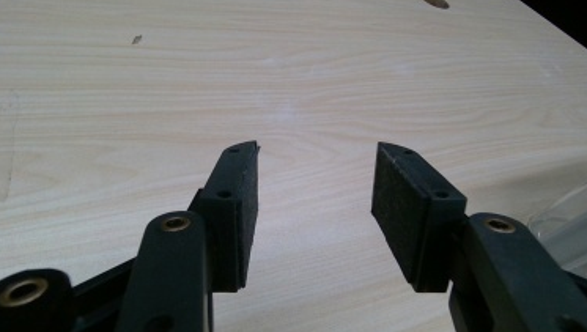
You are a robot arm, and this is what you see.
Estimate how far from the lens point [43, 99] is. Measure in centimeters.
23.0 centimeters, roughly.

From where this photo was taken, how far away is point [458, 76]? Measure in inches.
15.6 inches from the camera.

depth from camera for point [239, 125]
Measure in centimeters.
26.0 centimeters.

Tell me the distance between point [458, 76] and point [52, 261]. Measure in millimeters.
They're about 415 millimeters apart.

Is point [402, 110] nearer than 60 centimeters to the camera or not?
yes

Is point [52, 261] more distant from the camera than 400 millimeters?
no

